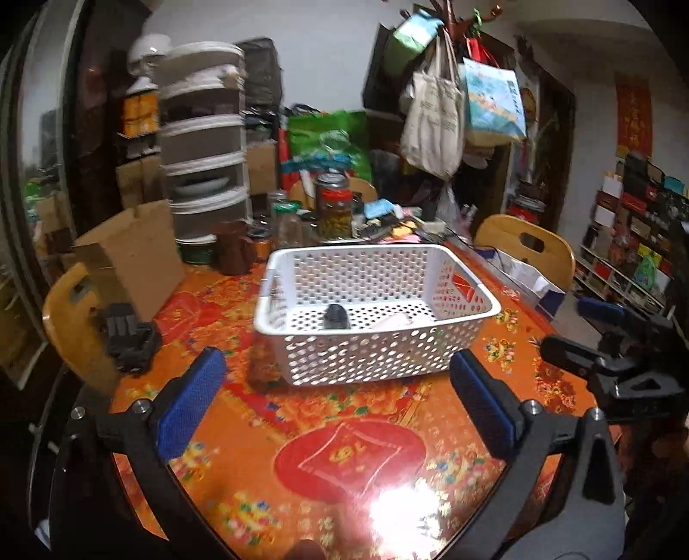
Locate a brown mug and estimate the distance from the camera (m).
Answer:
[230, 254], 0.577 m

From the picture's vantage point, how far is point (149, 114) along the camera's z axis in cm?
79.1

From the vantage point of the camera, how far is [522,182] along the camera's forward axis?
1751 millimetres

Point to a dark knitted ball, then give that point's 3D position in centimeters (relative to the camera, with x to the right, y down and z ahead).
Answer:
(337, 318), at (0.0, 6.3, 36.8)

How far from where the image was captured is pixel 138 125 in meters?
0.780

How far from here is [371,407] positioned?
31.8cm

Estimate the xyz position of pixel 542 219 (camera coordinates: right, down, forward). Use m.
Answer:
(2.369, -0.615, 2.336)

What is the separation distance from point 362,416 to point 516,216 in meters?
2.209

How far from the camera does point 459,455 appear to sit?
242 millimetres

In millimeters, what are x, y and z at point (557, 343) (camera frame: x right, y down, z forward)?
(136, 43, 117)

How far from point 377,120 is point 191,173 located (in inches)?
42.94

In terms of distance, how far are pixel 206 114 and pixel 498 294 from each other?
33.37 inches

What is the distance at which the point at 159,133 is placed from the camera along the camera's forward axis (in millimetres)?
474

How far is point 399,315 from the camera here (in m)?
0.429

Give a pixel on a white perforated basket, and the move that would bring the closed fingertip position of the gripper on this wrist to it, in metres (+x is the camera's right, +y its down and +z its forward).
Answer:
(374, 362), offset (0.046, 0.073, 0.175)

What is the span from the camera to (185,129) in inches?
18.43

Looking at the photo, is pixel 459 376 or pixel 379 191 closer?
pixel 459 376

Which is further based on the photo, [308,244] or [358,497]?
[308,244]

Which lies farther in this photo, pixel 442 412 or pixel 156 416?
pixel 442 412

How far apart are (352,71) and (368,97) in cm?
58.0

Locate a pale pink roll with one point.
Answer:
(394, 321)

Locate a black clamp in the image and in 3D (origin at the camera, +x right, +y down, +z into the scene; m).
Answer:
(128, 340), at (-0.335, 0.108, 0.319)
